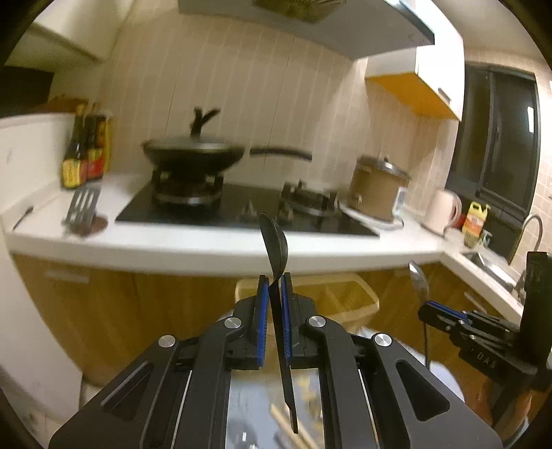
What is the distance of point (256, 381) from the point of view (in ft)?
0.844

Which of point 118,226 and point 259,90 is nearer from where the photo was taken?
point 118,226

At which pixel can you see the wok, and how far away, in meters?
[193,155], 0.453 meters

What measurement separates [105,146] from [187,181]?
44.4cm

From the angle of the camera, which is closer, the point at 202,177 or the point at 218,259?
the point at 218,259

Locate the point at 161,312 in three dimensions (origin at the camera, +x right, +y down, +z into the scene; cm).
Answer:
(-25.3, 18.5, 39.6)

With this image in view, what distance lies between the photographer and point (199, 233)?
399 mm

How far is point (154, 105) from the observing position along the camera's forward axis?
64.7 centimetres

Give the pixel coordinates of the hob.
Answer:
(242,207)

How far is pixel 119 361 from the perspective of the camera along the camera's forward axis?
0.428 m

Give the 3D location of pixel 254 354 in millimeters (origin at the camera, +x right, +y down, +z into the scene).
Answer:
(-8, 45, 67)

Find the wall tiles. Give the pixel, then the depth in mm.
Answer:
(242, 86), 730 mm

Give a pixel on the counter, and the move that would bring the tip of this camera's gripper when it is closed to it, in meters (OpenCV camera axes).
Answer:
(173,242), offset (-0.183, -0.011, 0.217)

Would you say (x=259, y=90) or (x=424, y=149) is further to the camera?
(x=424, y=149)

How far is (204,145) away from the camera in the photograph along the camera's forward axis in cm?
44.7

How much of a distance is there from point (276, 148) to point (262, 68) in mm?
491

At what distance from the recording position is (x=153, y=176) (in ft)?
1.808

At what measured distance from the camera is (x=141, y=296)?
0.366 metres

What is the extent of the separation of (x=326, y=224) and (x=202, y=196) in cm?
35.6

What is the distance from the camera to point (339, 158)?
1022mm

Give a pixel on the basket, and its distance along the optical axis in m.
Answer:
(345,297), 0.310 m

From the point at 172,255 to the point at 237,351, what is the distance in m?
0.311

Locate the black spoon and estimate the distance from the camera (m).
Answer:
[276, 242], 0.131 m
